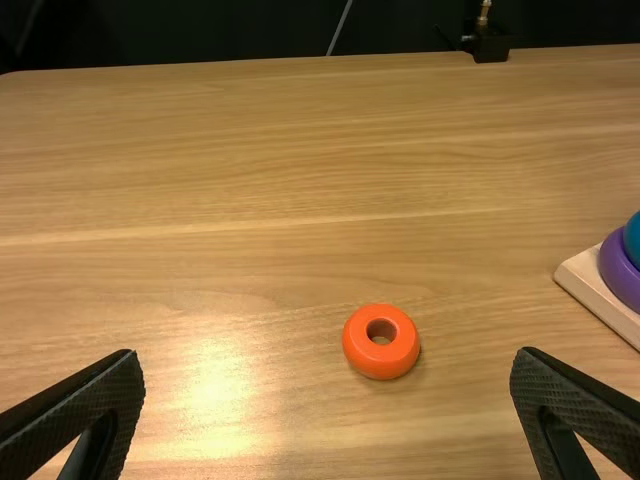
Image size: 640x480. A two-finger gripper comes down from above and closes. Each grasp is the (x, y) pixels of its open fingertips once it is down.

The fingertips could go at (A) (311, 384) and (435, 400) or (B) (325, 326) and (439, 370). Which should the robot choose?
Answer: B

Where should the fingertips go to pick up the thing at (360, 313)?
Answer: [[323, 338], [437, 361]]

